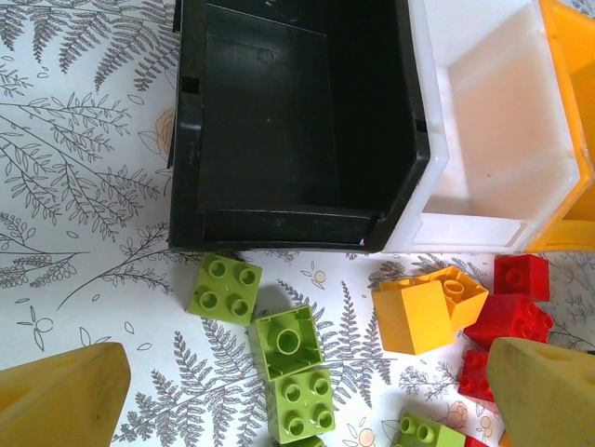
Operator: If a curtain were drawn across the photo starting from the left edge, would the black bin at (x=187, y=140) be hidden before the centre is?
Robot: yes
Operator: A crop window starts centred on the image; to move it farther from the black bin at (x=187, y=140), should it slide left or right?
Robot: right
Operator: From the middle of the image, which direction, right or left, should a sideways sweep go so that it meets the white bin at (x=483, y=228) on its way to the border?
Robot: right
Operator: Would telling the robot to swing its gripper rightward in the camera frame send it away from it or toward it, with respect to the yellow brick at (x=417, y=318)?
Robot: toward it
